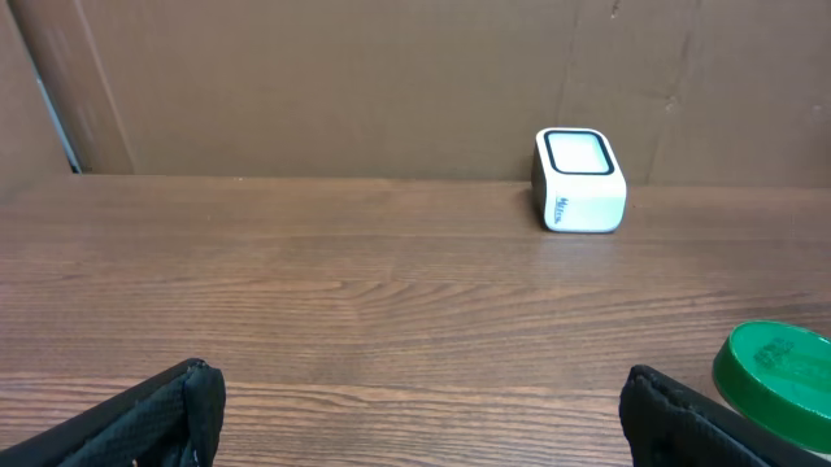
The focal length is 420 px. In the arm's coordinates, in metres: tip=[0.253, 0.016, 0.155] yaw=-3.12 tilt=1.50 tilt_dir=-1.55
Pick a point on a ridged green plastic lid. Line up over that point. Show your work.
Ridged green plastic lid: pixel (771, 365)
Where the gripper would land: below the image
Gap right in the image: about 0.183 m
Gap up in the image: about 0.086 m
Image right, in the arm's axes = (cos(yaw), sin(yaw)) = (cos(-3.12), sin(-3.12)) = (-1.000, -0.022)
Image up, in the arm's axes = (-sin(yaw), cos(yaw)) = (0.022, -1.000)
Move = gap right * image right + gap up * image up = 0.183 * (-1.000, -0.022) + 0.086 * (0.022, -1.000) = (-0.181, -0.090) m
Target = tip + move = (0.253, 0.016) + (-0.181, -0.090) = (0.072, -0.074) m
Distance to move = sqrt((-0.181)^2 + (-0.090)^2) = 0.202 m
Lined up before the move (within 0.02 m)? 0.202 >= 0.02, so no
